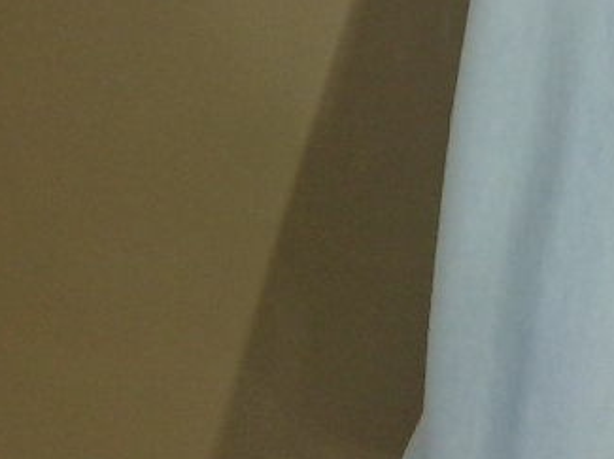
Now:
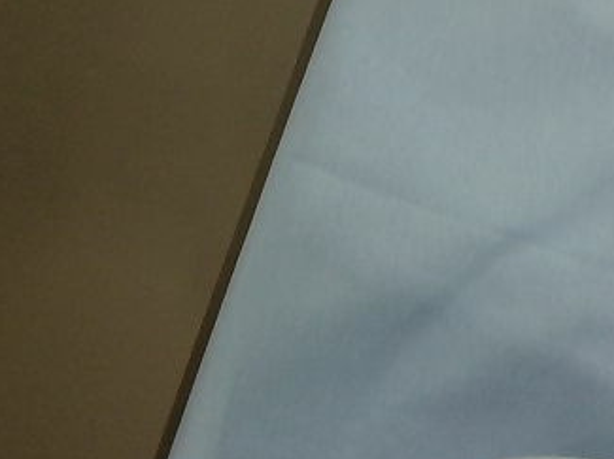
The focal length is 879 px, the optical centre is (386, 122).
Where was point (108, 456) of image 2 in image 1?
[302, 24]
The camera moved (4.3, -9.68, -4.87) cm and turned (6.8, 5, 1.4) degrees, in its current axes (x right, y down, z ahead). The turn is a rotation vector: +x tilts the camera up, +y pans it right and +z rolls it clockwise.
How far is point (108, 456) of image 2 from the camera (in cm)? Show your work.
In image 1: (302, 24)
Lens distortion: small
With the camera's turn undone = (302, 24) rotated by (-6.8, -5, -1.4) degrees = (223, 131)
Shift in y = 131 - 456 = -325 px
Pixels from centre = 131 - 122 = 9 px
Depth = (focal length × move down - pixels from centre × move ahead) / shift = (879 × (-9.68) - 9 × (-4.87)) / (-325) = (-8508.72 - (-43.83)) / (-325) = -8464.89 / (-325) = 26.0 cm
